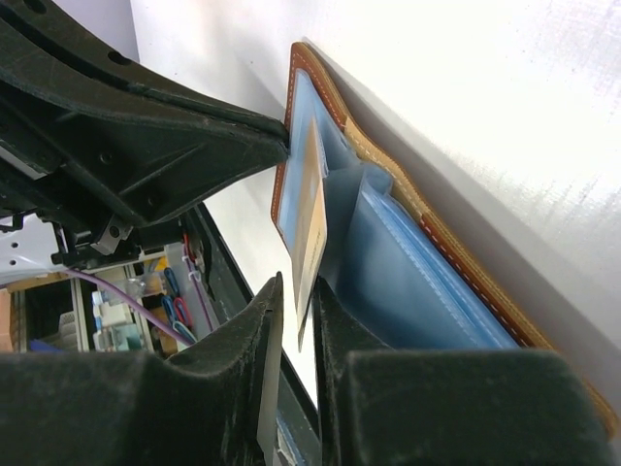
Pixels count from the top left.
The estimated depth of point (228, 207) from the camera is 31.9 cm.
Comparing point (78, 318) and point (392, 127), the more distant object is point (78, 318).
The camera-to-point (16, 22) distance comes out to 14.1 cm.
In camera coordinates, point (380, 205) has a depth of 10.9 cm.
